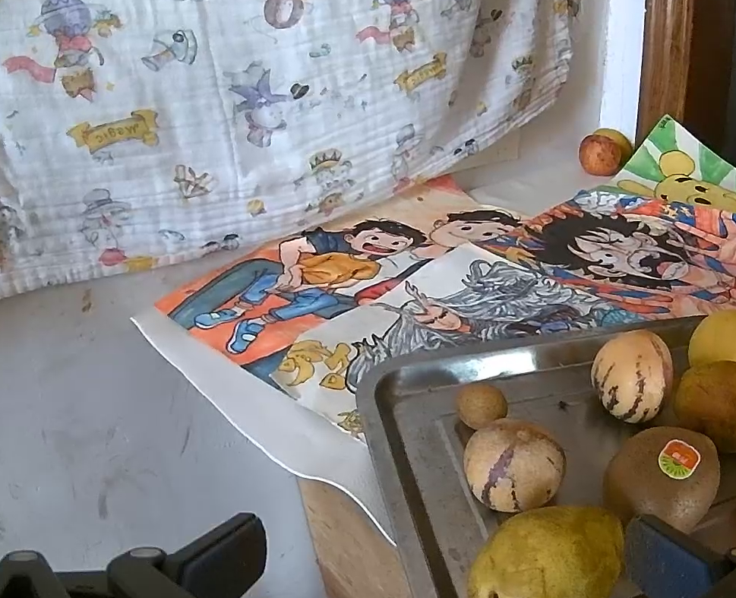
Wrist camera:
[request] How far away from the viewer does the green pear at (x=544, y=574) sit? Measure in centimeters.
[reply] Around 18.0 centimeters
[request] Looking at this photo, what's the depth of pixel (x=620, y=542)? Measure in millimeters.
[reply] Around 199 millimeters
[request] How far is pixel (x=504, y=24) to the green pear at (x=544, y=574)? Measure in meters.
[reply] Around 0.631 meters
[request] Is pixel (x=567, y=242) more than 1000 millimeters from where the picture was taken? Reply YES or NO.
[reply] NO
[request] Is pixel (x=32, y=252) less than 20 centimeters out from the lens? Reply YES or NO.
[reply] NO
